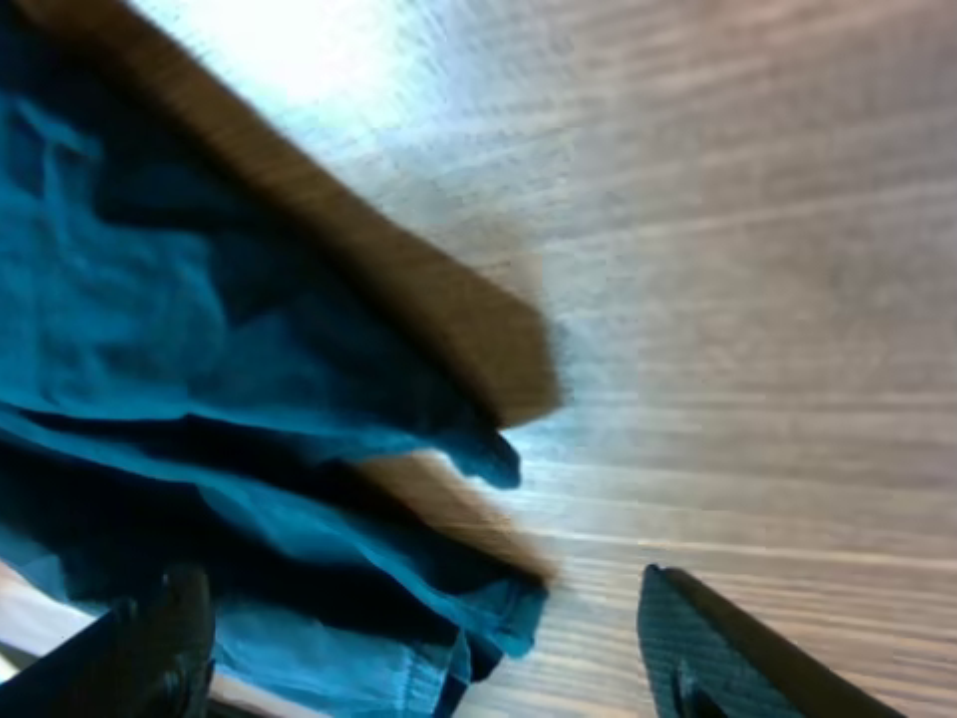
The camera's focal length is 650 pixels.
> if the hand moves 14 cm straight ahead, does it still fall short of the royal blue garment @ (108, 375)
no
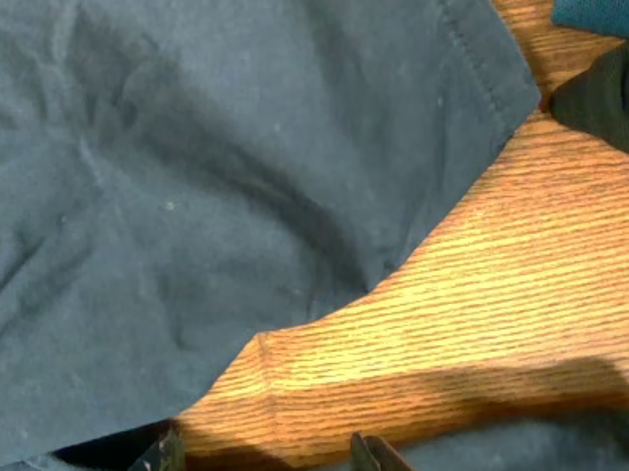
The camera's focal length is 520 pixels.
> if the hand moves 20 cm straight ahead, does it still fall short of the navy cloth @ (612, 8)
no
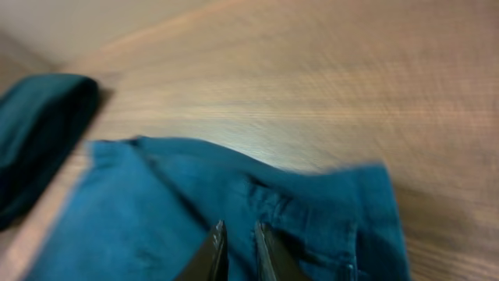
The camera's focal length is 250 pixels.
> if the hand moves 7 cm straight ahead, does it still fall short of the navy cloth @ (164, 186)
yes
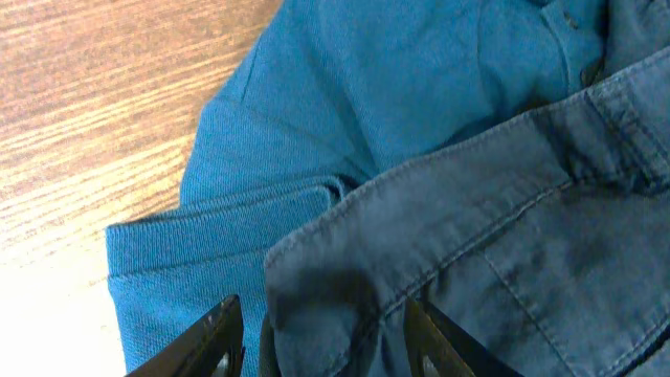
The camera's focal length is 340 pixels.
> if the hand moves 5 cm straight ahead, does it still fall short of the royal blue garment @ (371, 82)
yes
